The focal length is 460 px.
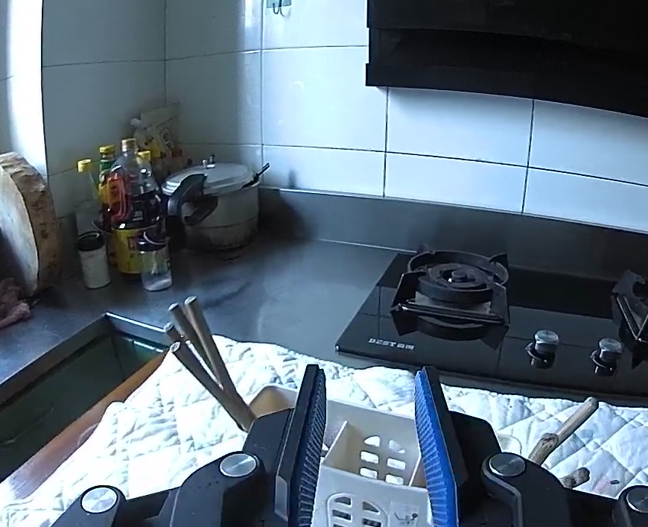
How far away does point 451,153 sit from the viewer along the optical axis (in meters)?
0.985

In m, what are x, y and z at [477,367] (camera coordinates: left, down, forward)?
(-0.224, 0.153, 0.638)

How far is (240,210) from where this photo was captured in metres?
1.050

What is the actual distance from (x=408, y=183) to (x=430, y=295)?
1.197ft

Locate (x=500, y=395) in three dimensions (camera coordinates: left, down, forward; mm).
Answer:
(-221, 168, 533)

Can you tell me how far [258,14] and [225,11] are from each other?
10.6cm

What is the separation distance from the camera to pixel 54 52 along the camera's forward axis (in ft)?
2.732

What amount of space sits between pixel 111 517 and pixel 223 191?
975 mm

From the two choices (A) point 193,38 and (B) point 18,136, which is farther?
(A) point 193,38

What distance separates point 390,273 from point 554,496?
2.874 feet

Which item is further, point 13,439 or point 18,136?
point 18,136

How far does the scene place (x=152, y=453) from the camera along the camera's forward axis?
45.5 centimetres

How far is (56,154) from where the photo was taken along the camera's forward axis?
0.907 metres

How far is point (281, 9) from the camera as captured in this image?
1.007m

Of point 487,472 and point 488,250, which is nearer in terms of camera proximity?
point 487,472

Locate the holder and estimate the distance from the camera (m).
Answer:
(366, 511), 0.276 m

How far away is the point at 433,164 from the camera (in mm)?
1011

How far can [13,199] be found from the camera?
72.8 centimetres
